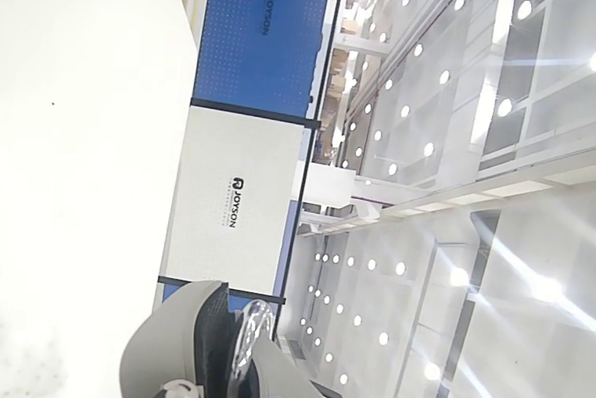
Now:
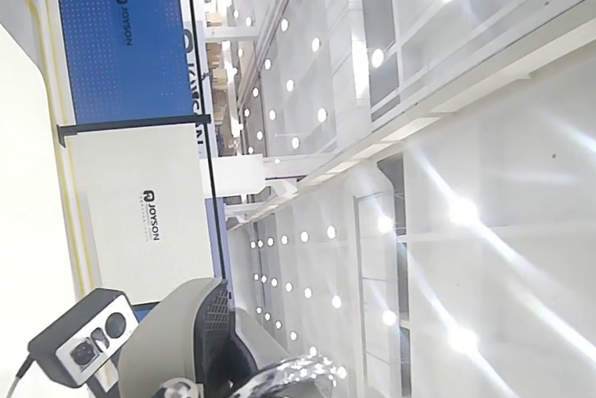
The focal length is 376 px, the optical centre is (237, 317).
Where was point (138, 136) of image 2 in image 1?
[244, 123]
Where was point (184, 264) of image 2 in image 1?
[249, 258]
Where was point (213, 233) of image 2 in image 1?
[287, 236]
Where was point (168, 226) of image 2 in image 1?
[246, 216]
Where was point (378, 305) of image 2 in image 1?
[423, 355]
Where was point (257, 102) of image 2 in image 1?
[367, 119]
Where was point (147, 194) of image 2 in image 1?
[237, 181]
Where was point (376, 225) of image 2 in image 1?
[449, 275]
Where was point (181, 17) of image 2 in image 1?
[322, 19]
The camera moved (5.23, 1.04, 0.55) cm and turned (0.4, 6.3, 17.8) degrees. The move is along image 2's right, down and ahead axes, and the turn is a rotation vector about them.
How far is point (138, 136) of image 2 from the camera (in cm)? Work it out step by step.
In image 1: (244, 123)
Lens distortion: small
Without the rotation = (244, 123) rotated by (-0.4, -6.3, -17.8) degrees = (143, 137)
Disparity in x = 143 − 138 = 5 px, too small to triangulate
Estimated depth ≈ 269.4 cm
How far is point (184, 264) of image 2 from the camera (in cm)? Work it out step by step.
In image 1: (249, 258)
Lens distortion: small
Without the rotation = (249, 258) rotated by (-0.4, -6.3, -17.8) degrees = (190, 266)
Disparity in x = 190 − 184 = 6 px, too small to triangulate
Estimated depth ≈ 291.0 cm
